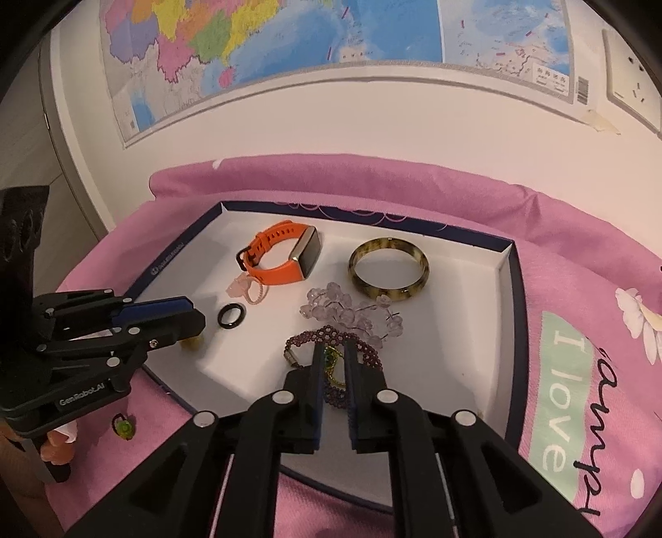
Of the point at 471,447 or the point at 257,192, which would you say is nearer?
the point at 471,447

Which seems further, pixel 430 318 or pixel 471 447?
pixel 430 318

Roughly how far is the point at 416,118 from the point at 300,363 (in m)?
0.247

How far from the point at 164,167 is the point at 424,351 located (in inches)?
24.25

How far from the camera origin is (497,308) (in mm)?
154

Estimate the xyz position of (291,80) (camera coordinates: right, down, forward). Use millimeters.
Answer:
(-49, -241, 222)

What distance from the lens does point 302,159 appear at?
0.937ft

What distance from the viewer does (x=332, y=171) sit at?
27.2 centimetres

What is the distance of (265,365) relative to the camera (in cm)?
15.2

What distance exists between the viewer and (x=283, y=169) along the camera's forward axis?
0.300m

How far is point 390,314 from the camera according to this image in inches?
6.33

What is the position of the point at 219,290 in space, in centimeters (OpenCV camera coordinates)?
(-9.6, 0.3, 20.1)

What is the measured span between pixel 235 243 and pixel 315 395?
0.665ft

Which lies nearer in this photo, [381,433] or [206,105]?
[381,433]

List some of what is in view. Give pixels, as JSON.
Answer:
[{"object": "green-bead ring", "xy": [331, 362]}, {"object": "purple beaded bracelet", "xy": [364, 350]}]

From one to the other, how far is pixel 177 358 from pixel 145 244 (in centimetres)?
22.3

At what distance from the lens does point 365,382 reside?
92 millimetres

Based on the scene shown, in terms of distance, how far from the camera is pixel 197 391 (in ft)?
0.466
